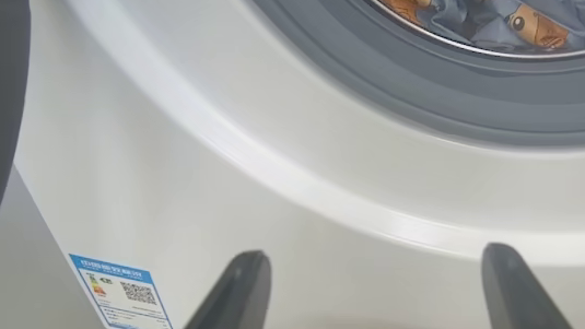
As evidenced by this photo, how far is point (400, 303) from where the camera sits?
1.265 feet

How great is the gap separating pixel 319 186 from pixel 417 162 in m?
0.064

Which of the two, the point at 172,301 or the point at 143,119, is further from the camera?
the point at 172,301

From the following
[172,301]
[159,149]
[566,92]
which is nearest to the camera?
[566,92]

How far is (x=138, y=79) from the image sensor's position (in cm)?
31.2

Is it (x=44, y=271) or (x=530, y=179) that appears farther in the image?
(x=44, y=271)

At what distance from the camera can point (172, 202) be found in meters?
0.375

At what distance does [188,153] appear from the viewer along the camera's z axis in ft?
1.107

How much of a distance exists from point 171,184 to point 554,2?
0.284 m

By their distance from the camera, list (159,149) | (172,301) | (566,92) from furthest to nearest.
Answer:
(172,301) → (159,149) → (566,92)

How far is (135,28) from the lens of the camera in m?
0.306

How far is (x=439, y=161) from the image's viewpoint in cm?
31.4

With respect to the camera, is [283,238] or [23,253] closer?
[283,238]

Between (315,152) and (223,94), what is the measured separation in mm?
63

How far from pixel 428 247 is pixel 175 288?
0.700ft

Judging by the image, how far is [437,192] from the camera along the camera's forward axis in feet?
1.080

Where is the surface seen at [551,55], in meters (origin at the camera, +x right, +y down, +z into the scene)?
(0.171, -0.074, 0.337)

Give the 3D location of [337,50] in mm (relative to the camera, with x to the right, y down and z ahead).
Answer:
(23, -60, 285)

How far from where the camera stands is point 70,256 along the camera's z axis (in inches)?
17.96

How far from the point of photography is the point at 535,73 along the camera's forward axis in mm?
315

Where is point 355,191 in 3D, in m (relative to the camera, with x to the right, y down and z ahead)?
(0.040, 0.017, 0.342)

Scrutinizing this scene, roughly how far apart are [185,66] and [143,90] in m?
0.026

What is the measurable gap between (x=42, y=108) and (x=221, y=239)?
0.137m
